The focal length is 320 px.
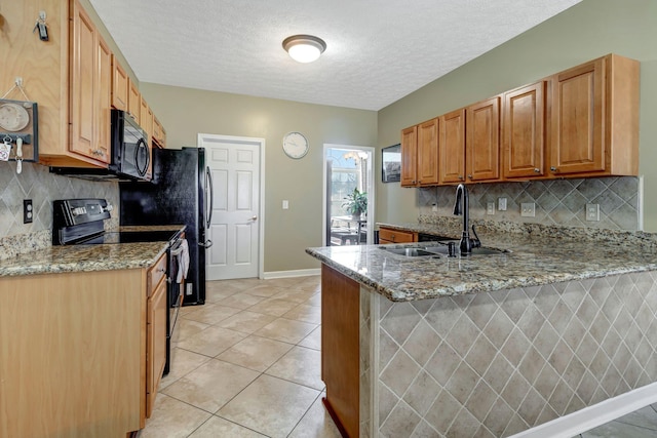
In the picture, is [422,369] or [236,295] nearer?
[422,369]

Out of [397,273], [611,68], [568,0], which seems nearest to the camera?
[397,273]

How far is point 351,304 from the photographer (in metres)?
1.41

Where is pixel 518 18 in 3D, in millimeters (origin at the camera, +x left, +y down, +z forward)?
(-1585, -1667, 2672)

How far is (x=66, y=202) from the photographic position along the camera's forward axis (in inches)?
80.0

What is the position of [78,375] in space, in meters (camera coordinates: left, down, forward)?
(1.09, 0.68, 1.40)

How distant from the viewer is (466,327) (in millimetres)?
1309

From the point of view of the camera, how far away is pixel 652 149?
2008mm

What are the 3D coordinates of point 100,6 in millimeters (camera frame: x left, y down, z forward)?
(1806, -1680, 2537)

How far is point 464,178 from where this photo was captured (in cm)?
306

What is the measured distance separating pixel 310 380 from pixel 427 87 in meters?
3.69

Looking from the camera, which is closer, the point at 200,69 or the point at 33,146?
the point at 33,146

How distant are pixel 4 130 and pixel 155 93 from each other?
10.6 feet

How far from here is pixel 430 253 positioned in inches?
74.8

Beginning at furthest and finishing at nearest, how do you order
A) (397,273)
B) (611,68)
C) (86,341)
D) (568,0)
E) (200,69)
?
1. (200,69)
2. (568,0)
3. (611,68)
4. (86,341)
5. (397,273)

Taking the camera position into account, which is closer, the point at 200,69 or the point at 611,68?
the point at 611,68

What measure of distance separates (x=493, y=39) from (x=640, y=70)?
4.19 ft

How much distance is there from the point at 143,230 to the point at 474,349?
9.41 feet

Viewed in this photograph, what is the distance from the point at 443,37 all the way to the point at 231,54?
2109 mm

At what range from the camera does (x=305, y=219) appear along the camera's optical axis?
194 inches

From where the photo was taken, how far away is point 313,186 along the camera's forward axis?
4.95 metres

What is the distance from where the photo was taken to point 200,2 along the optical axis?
2.47 m

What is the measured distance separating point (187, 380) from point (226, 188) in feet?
9.70
